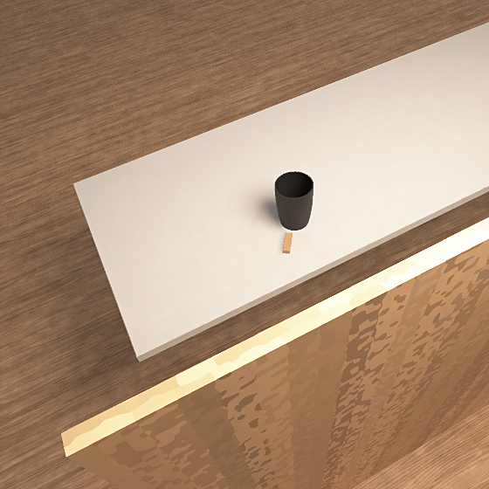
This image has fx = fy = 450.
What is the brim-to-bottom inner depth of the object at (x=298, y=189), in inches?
5
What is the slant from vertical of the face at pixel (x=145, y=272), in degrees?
90
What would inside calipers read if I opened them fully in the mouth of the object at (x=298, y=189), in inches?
3
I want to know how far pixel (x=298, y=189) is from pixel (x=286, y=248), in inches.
6
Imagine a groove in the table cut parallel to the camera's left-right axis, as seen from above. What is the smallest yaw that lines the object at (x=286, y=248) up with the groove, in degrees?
80
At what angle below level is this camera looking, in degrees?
51
